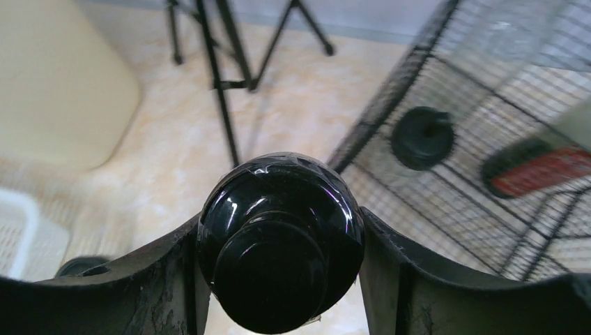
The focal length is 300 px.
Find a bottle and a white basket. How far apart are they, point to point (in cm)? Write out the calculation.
Bottle: at (279, 236), depth ≈ 7.5 cm
White basket: at (33, 239), depth ≈ 33.2 cm
Difference in the image plane ≈ 29.5 cm
Depth difference = 33.2 - 7.5 = 25.7 cm
Straight-line distance = √(difference in the image plane² + depth difference²) = √(29.5² + 25.7²) = 39.1 cm
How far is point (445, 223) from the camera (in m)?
0.411
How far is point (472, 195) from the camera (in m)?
0.419
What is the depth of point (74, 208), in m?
0.447
